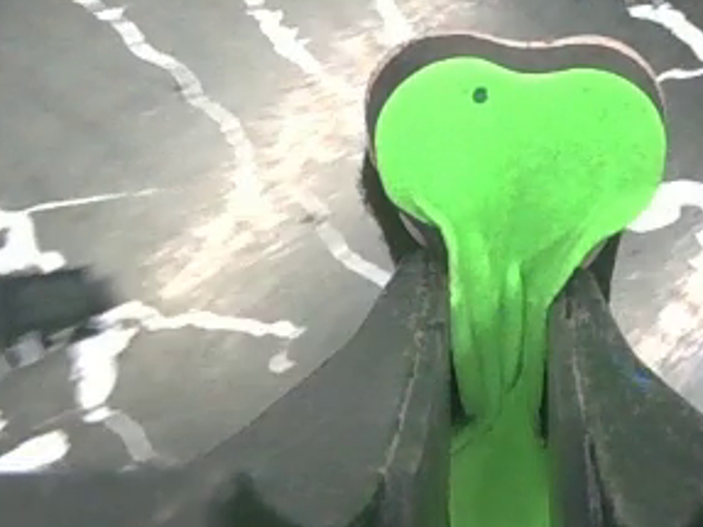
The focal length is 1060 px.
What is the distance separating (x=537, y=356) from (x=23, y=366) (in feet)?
0.57

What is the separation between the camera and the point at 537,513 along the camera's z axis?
143 mm

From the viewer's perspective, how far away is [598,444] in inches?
3.30

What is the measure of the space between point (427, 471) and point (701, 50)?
219 mm

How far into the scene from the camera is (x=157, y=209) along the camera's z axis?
0.27 m

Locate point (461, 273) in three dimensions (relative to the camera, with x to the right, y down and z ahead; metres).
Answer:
(0.014, 0.001, 0.128)

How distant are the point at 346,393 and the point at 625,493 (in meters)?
0.03

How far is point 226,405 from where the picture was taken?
270 mm

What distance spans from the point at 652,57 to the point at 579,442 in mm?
213

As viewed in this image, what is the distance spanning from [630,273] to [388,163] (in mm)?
165

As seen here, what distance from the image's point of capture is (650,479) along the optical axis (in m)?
0.07

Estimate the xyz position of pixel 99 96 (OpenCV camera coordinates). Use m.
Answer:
(-0.062, -0.042, 0.276)

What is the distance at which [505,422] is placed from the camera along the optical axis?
134 millimetres

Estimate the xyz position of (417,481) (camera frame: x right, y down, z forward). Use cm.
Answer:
(0.6, 1.7, 8.5)

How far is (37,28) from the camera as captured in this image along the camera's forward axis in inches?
10.90

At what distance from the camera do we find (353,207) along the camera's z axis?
0.900ft

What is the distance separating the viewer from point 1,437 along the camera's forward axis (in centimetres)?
26.9

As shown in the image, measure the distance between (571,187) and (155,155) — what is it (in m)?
0.17
